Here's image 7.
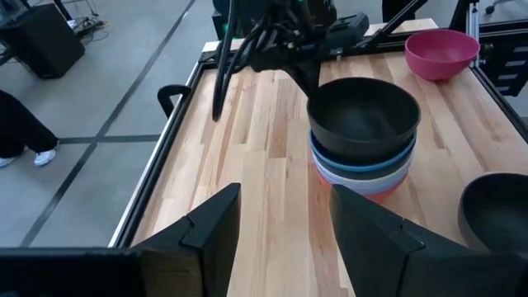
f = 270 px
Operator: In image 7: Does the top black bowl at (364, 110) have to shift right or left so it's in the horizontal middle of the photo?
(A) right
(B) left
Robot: B
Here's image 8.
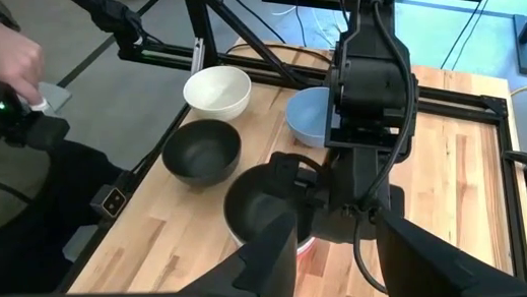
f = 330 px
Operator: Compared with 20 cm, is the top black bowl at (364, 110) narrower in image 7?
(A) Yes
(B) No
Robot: A
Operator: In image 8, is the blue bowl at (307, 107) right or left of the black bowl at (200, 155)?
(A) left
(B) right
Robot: B
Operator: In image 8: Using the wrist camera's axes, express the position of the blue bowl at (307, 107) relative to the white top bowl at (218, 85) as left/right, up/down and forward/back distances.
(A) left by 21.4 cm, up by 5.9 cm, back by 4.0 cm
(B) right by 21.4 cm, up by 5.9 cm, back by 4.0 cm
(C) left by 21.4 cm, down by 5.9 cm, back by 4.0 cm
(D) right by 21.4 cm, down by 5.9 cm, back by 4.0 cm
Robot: D
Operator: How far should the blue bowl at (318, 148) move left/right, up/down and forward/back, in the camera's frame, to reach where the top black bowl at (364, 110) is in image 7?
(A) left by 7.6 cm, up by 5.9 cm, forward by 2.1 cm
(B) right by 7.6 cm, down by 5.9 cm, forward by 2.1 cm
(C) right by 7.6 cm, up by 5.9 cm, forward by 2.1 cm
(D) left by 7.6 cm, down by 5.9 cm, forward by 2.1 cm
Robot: C
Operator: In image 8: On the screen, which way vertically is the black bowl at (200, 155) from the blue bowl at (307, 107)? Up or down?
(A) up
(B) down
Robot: B
